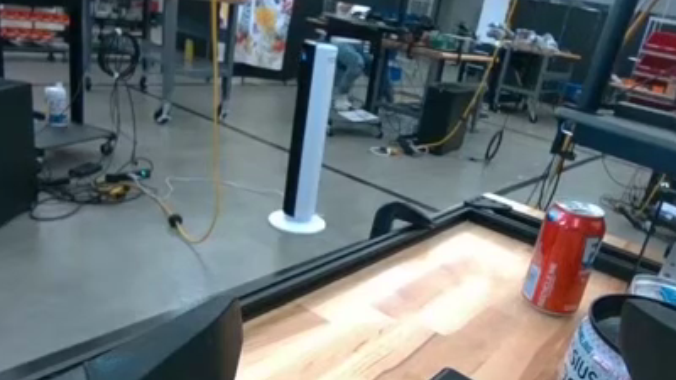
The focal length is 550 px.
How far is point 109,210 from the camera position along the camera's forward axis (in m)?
2.510

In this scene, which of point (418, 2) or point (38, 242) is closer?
point (38, 242)

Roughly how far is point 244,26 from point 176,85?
0.797 m

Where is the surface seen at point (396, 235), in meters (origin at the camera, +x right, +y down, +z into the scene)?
(0.078, 0.060, 0.710)

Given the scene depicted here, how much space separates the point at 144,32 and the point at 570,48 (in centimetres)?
339.0

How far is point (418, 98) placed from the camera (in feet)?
15.685

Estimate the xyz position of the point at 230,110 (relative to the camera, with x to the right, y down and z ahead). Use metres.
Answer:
(-0.844, -0.627, 4.518)

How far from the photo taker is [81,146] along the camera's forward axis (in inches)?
123.31

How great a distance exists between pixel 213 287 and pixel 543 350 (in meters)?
1.636

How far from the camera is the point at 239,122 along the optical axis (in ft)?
13.682

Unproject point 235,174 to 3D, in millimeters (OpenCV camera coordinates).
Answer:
(-566, -80, 3157)

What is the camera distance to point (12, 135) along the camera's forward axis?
2.264 metres

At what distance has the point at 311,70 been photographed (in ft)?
7.839

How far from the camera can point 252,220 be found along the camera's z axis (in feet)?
8.517

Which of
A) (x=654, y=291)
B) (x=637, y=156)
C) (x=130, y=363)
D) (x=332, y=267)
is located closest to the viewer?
(x=130, y=363)

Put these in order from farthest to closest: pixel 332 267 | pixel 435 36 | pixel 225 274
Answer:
pixel 435 36 → pixel 225 274 → pixel 332 267

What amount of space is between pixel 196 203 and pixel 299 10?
2.615 m

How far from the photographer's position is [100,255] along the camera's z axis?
211.4 centimetres

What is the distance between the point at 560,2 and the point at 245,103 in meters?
2.798

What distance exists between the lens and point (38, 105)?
10.500ft

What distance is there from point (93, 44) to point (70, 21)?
0.645 meters

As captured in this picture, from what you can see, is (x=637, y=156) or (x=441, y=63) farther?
(x=441, y=63)

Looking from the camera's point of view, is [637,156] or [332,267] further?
[637,156]
